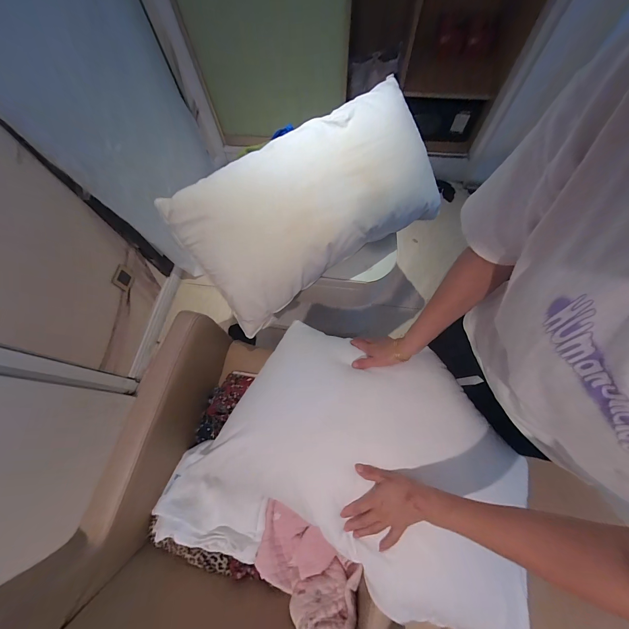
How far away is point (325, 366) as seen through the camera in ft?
1.848

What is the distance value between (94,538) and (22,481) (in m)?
0.682

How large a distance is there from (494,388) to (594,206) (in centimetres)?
33.8

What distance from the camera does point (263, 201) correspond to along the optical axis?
0.631 meters

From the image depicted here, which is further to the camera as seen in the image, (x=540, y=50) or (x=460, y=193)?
(x=460, y=193)

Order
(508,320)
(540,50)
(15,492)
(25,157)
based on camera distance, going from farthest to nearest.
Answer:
(540,50) → (15,492) → (25,157) → (508,320)

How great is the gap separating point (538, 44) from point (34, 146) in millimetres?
1739

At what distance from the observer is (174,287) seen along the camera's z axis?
140.2 cm

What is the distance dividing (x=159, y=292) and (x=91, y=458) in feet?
2.373

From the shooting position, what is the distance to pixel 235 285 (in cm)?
70.5

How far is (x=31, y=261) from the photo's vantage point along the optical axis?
0.823m

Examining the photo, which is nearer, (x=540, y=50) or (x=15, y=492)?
(x=15, y=492)

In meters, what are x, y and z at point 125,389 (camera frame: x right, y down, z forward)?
(-0.814, 0.321, 1.164)

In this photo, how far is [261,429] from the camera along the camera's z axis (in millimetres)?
547

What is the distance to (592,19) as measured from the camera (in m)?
0.968

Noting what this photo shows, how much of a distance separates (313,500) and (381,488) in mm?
133

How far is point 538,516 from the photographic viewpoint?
1.000 feet

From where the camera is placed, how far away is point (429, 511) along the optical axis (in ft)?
1.226

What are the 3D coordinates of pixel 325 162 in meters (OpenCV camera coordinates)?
(0.025, -0.354, 0.632)

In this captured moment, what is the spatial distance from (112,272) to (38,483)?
0.757 metres

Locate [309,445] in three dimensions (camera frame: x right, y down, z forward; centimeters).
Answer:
(-1.0, 24.5, 50.5)

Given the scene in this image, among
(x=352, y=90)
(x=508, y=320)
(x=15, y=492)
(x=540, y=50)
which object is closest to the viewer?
(x=508, y=320)

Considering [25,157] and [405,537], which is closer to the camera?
[405,537]
